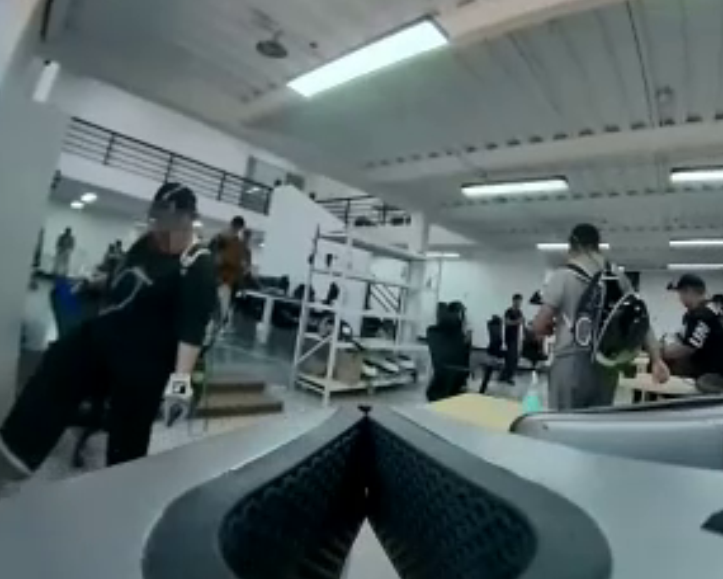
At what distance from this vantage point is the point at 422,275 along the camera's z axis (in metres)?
4.952

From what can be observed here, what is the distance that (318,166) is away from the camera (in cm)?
418.9

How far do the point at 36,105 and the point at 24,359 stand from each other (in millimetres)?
1884

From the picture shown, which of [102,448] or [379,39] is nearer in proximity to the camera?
[379,39]

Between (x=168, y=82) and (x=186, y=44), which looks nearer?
(x=186, y=44)

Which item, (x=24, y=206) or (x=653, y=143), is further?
(x=653, y=143)

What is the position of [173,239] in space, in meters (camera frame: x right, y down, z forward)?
(-0.737, -0.179, 1.409)

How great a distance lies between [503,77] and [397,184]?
2337mm

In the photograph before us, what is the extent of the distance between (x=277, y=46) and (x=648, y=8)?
2.071 metres

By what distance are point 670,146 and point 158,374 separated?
380.8 centimetres

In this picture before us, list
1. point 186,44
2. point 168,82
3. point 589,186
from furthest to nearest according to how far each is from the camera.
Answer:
point 589,186 → point 168,82 → point 186,44

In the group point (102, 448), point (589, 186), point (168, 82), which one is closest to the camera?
point (102, 448)

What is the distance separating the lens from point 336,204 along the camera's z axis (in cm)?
565.2

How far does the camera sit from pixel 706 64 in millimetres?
1671

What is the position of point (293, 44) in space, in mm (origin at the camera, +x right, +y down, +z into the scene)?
(-485, -1688, 2298)

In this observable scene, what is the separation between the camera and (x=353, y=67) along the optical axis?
1.959m

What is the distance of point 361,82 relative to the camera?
105.75 inches

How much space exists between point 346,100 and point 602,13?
6.785 ft

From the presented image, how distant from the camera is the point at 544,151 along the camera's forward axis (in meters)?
3.221

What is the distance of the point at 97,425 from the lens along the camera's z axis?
2.038m

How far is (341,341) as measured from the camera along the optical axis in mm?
4087

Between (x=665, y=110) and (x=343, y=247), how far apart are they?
130.52 inches

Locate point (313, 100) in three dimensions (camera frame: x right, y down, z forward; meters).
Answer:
(-0.429, -1.646, 3.072)
